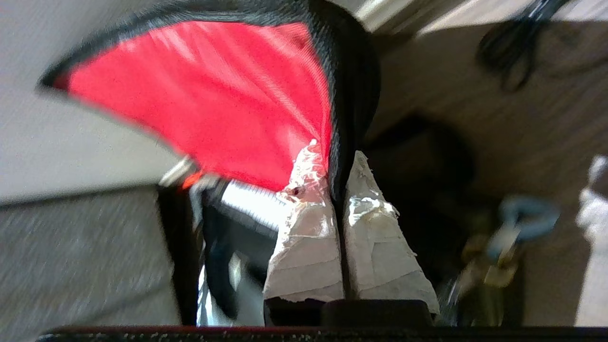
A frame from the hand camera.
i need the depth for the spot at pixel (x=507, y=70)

Approximately 10.3 in.

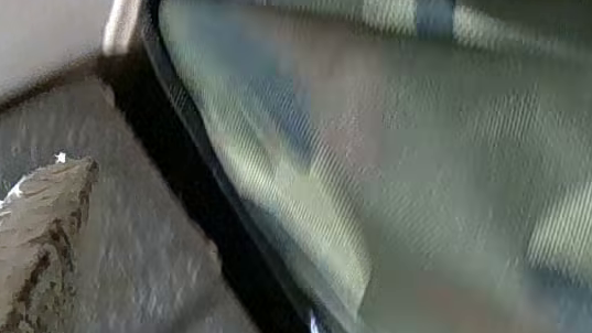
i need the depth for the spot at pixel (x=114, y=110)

Approximately 27.1 in.

